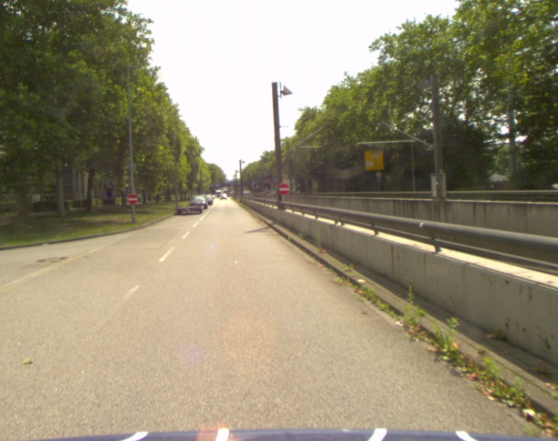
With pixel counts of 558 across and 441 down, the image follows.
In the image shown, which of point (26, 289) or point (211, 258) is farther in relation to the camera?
point (211, 258)

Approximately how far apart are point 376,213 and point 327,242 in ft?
72.4

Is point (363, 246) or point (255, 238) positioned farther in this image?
point (255, 238)

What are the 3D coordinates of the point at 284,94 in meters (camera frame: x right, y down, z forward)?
(0.12, -6.09, 22.34)

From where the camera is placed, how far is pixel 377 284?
7.88 meters

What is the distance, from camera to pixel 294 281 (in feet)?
29.0

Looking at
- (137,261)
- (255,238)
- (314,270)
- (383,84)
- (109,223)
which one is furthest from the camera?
(383,84)

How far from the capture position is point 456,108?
1786 inches

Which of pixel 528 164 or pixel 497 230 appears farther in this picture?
pixel 528 164

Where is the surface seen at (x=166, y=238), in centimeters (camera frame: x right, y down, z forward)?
(-446, 70, 1758)

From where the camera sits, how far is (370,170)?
68908 millimetres

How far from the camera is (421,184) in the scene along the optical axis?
5362 centimetres

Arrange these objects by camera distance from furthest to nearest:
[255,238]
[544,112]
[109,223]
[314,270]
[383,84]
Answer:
[383,84]
[544,112]
[109,223]
[255,238]
[314,270]

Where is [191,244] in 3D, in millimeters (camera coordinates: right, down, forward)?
(-3057, 815, 15387)

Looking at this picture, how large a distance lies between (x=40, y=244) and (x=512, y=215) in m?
17.4

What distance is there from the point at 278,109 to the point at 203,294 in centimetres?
1622

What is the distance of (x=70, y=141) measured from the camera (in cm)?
2080

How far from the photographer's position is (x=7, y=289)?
850 centimetres

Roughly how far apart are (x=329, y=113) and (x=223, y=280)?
62416 millimetres

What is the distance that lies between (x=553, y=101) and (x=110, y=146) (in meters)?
27.7

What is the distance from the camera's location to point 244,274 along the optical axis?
9.56 m

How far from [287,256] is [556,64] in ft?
91.2

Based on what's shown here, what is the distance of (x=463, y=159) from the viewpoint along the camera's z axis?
44.5 metres
